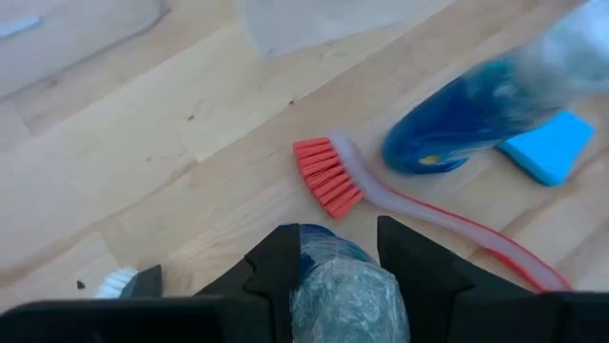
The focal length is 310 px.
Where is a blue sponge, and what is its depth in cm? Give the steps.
Position in the image: (544, 149)
Edge pixels: (525, 170), (572, 113)
Span in the image = sqrt((572 - 525)^2 + (170 - 113)^2) = 74 px
Real span: about 6.3 cm
Distance = focal length * real span / span in the image = 310 * 6.3 / 74 = 26.4 cm
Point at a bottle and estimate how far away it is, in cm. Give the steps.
Position in the image: (508, 95)
Edge pixels: (486, 62), (525, 131)
Span in the image = sqrt((525 - 486)^2 + (131 - 62)^2) = 79 px
Real span: about 3.6 cm
Distance = focal length * real span / span in the image = 310 * 3.6 / 79 = 14.1 cm
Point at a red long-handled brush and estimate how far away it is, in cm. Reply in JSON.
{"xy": [341, 181], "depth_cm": 23.3}
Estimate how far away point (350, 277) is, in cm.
7.8
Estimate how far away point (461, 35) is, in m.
0.282
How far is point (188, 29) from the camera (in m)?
0.268
